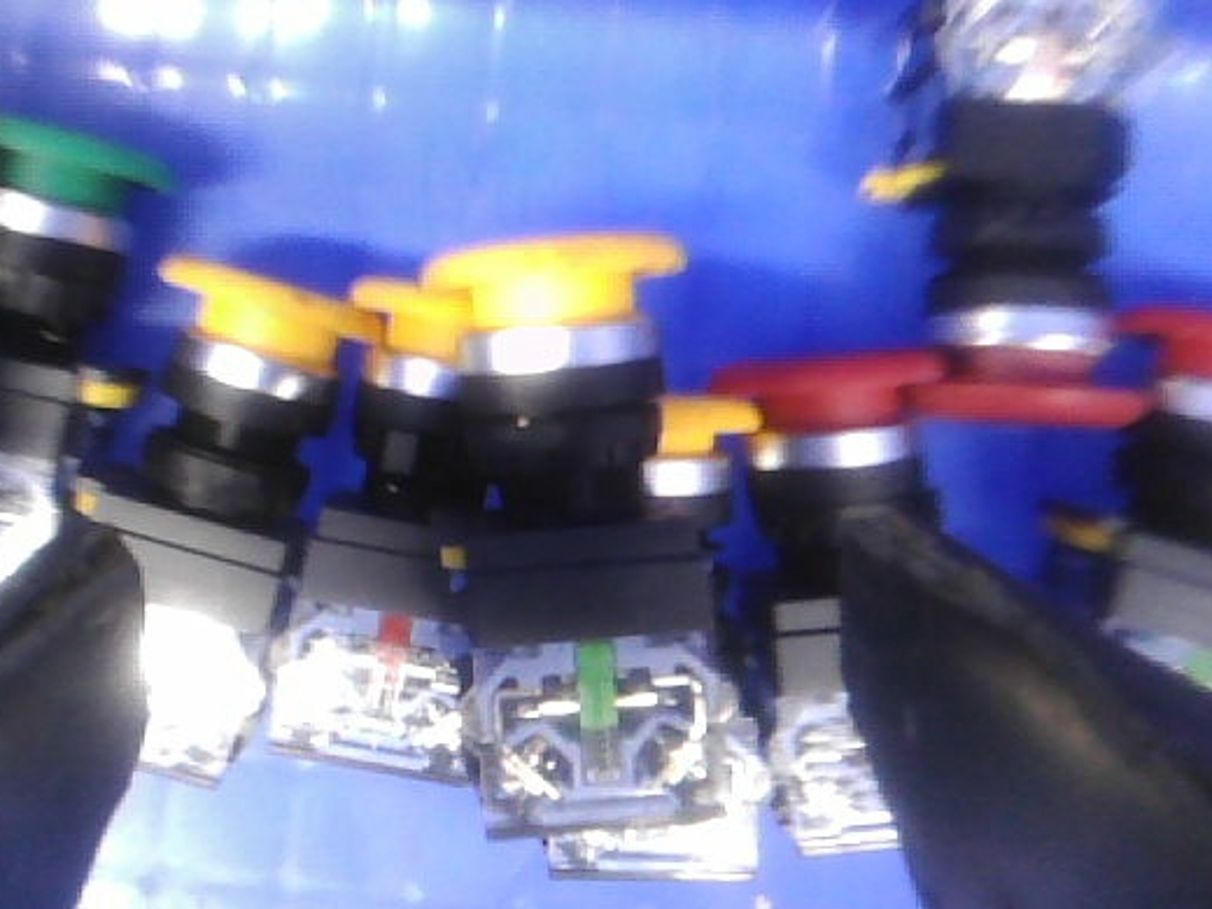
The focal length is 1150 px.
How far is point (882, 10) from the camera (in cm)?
21.7
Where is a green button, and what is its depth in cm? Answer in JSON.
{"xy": [64, 166], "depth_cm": 18.2}
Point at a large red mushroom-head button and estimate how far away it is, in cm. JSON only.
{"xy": [816, 392], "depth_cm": 18.2}
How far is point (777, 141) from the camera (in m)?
0.215
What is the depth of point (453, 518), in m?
0.163
